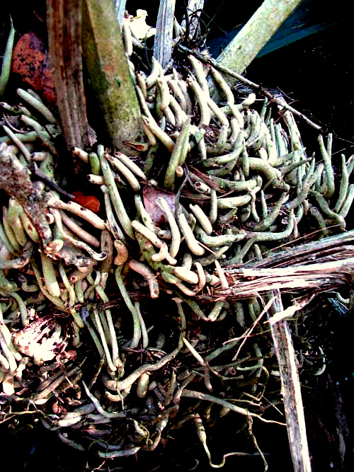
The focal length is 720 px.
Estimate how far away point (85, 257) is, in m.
0.870
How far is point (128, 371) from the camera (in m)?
0.946
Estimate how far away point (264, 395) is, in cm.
102.8
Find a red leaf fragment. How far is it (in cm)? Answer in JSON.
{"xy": [87, 201], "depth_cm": 88.0}
